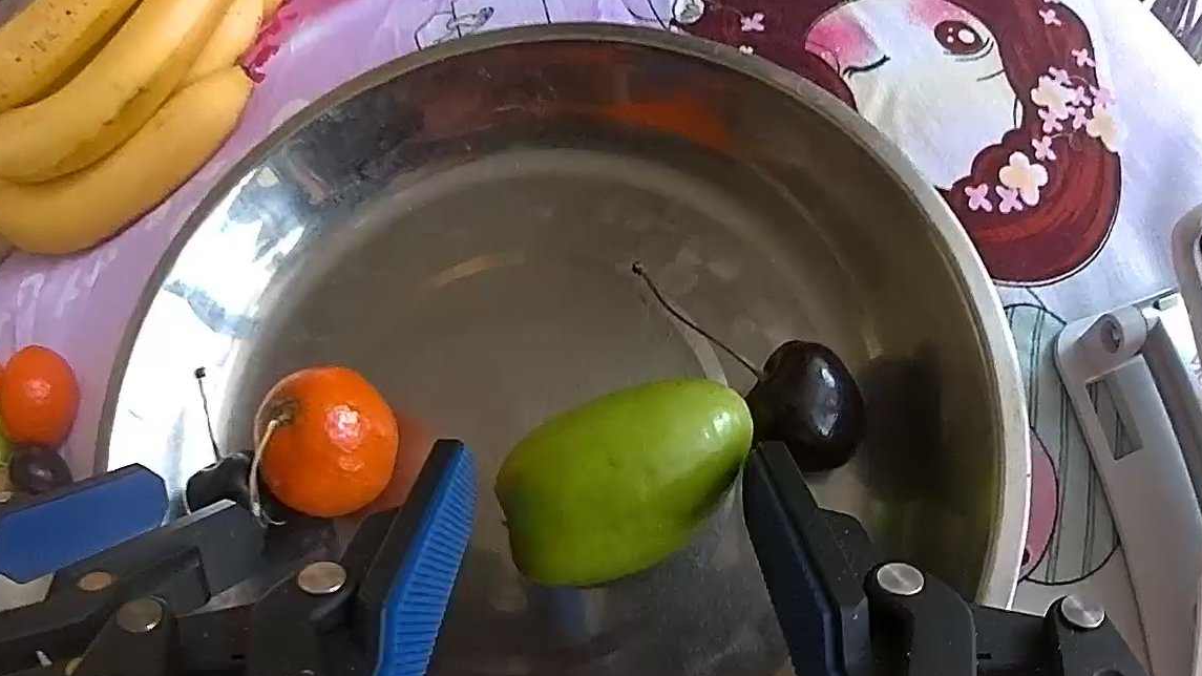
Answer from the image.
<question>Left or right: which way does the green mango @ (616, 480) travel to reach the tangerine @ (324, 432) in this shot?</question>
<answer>left</answer>
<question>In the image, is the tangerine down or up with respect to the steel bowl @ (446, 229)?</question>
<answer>down</answer>
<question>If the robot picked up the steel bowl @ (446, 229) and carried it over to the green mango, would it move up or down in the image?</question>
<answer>down</answer>
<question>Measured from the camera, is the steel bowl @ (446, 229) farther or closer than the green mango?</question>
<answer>farther</answer>
